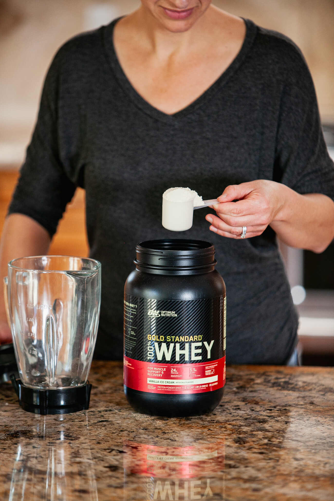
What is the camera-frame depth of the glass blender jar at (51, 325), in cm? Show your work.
Opposite edges: (51, 255), (51, 413)
Real span parallel to the image plane ~ 23.4 cm
Span in the image = 413 - 255 = 158 px
Focal length ~ 1100 px
Distance = focal length * real span / span in the image = 1100 * 23.4 / 158 = 162.9 cm
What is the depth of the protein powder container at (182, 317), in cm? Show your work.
Opposite edges: (175, 239), (175, 416)
Real span parallel to the image plane ~ 25.0 cm
Span in the image = 416 - 239 = 177 px
Distance = focal length * real span / span in the image = 1100 * 25.0 / 177 = 155.4 cm
